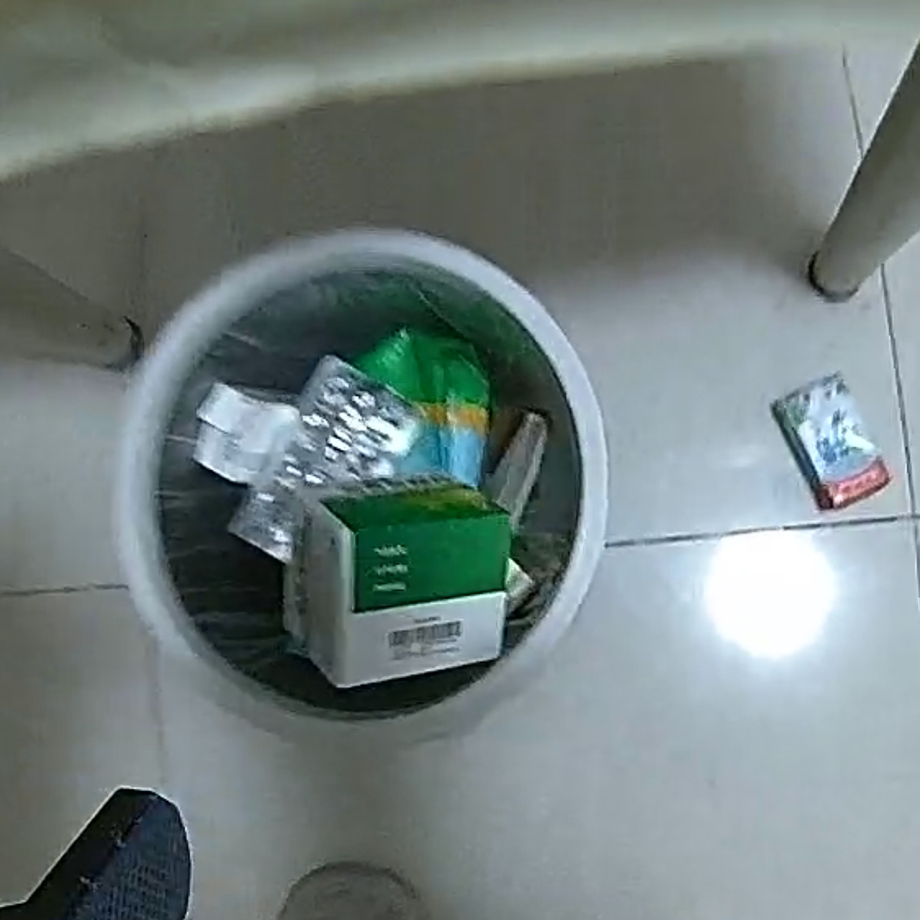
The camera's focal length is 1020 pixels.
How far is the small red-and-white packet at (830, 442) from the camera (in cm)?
74.7
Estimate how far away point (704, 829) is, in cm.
73.2
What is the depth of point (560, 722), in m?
0.73
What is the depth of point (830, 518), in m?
0.74
